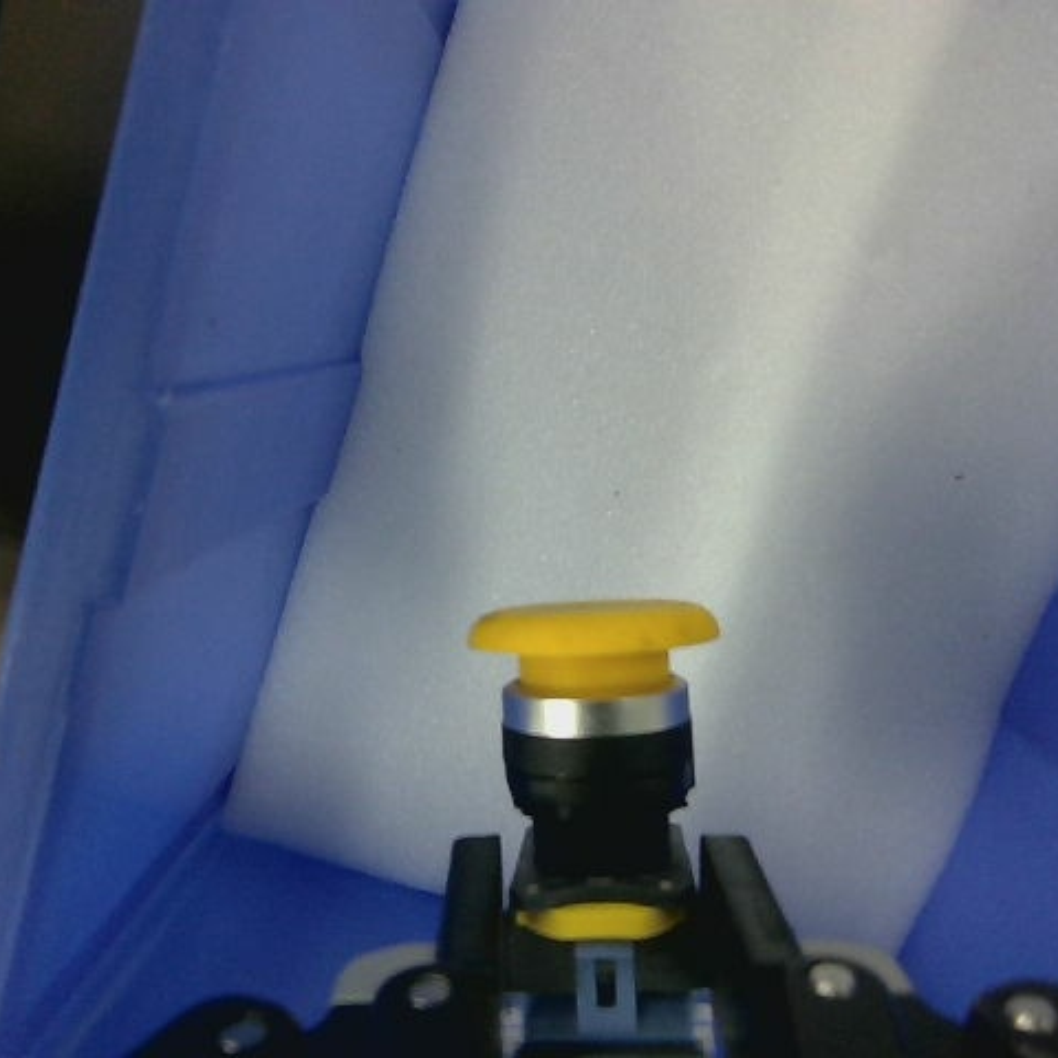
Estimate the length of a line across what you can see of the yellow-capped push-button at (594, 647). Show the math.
Physical span: about 1.4 cm
Edge pixels: (594, 602), (594, 697)
Span in the image = 697 - 602 = 95 px
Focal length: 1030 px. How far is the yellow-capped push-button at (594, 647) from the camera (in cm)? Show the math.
Depth = focal length * physical span / span in the image = 1030 * 1.4 / 95 = 15.2 cm
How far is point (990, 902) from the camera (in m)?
0.232
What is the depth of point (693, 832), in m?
0.258
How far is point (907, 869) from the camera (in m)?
0.256
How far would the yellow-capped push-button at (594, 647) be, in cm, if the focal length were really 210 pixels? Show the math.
Depth = focal length * physical span / span in the image = 210 * 1.4 / 95 = 3.1 cm
